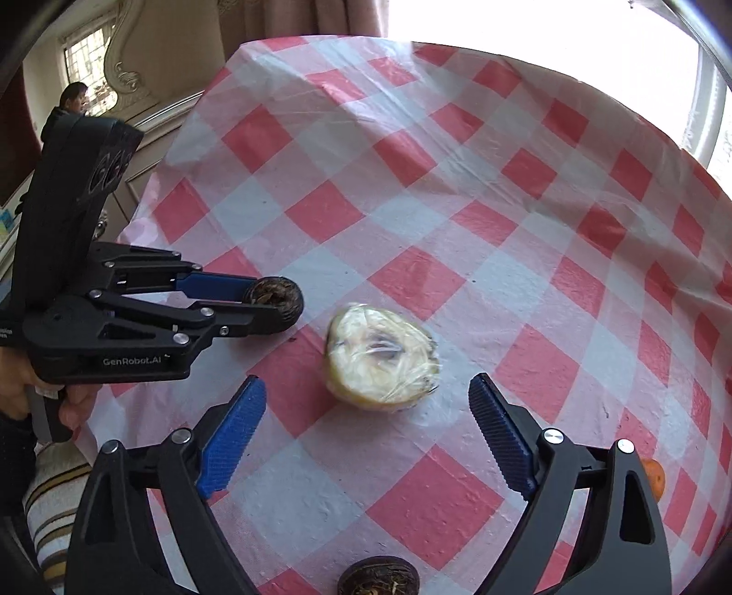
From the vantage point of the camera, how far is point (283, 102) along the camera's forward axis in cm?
22.5

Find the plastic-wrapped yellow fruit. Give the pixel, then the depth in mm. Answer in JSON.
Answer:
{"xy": [382, 359], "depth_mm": 136}

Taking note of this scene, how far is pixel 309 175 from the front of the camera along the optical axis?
0.845ft

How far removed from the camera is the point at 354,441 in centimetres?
14.6

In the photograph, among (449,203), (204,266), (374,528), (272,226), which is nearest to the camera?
(374,528)

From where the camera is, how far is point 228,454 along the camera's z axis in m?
0.074

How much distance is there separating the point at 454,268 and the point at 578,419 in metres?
0.153

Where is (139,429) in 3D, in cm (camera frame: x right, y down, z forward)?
(-16.7, 9.1, 14.0)

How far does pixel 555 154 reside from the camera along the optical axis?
261 millimetres

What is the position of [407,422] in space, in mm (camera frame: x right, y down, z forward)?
(23, 68, 152)

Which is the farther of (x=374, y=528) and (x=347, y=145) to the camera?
(x=347, y=145)

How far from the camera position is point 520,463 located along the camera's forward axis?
6.5 centimetres

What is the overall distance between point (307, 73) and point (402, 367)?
11.90 inches

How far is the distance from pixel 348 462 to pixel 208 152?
0.996 ft

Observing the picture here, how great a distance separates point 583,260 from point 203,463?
1.085 feet

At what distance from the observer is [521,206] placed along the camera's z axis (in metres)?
0.273

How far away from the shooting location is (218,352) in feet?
0.593

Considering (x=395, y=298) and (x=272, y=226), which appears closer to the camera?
(x=395, y=298)
